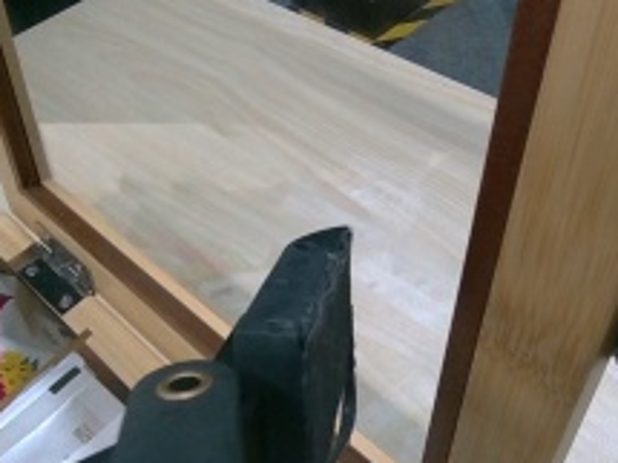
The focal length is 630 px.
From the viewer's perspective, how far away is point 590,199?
2.42 inches

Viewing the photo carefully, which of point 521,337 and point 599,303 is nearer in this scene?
point 599,303

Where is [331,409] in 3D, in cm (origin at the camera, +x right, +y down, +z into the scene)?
(0.3, 2.3, 8.3)

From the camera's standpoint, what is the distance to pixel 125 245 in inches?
8.47

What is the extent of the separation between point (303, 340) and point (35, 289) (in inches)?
7.68

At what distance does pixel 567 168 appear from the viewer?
64 millimetres

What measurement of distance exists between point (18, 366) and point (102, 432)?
40 millimetres

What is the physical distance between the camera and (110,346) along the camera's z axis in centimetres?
21.6

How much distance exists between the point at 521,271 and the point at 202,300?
12.1 cm

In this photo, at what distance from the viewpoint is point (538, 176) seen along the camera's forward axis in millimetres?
71

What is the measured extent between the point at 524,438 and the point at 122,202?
5.82 inches

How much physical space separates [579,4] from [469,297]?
1.97 inches

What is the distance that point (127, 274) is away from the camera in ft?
0.701

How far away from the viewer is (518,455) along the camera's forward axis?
102mm

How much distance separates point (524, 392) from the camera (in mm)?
93

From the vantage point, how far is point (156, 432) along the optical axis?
0.063 meters

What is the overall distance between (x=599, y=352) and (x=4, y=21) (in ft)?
0.675

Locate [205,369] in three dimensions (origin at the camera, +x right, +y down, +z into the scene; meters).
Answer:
(-0.011, 0.015, 0.072)

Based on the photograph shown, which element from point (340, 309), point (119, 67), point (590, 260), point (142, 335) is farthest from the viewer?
point (142, 335)

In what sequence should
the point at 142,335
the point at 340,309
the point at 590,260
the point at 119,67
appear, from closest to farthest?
1. the point at 590,260
2. the point at 340,309
3. the point at 119,67
4. the point at 142,335

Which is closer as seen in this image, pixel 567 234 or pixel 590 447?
pixel 567 234

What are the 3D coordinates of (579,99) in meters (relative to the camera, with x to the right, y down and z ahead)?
(0.026, -0.013, 0.057)

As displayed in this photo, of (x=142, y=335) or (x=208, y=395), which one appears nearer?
(x=208, y=395)
